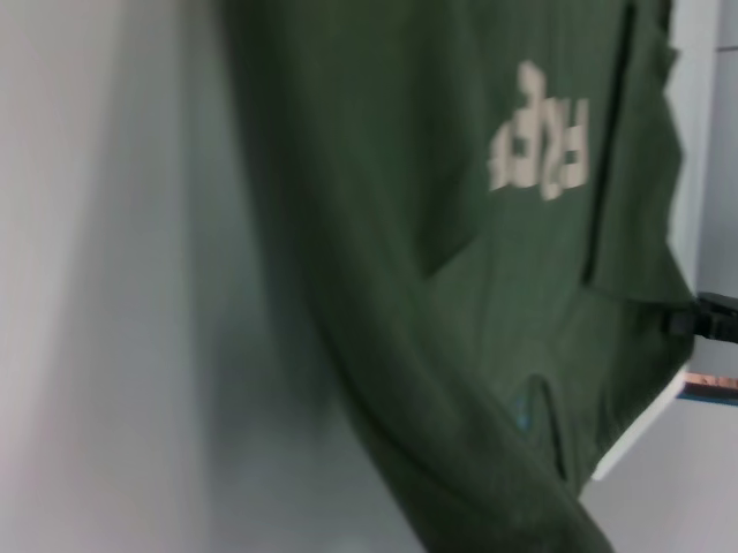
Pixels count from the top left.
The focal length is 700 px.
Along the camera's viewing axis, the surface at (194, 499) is 16.4cm out.
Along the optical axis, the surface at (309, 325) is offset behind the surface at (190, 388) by 3.7cm.
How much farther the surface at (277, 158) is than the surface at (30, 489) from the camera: 4.7cm.
